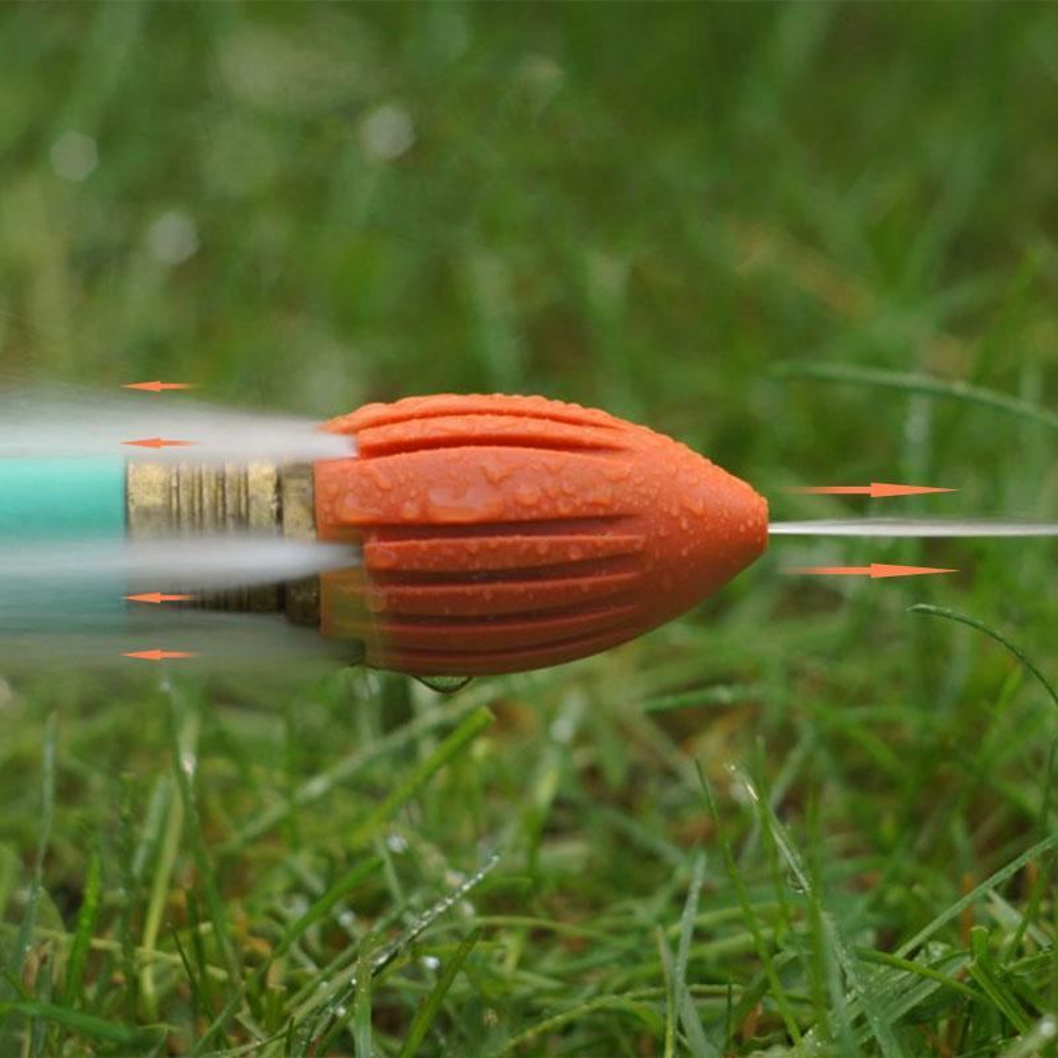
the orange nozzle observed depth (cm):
29.4
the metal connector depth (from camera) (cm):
29.7
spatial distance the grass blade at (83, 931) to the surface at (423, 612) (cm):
6.4
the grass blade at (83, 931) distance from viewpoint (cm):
32.2
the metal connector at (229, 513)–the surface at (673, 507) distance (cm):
5.1
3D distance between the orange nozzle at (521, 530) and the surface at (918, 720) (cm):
10.4
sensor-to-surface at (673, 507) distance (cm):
30.0
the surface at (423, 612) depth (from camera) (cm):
29.6
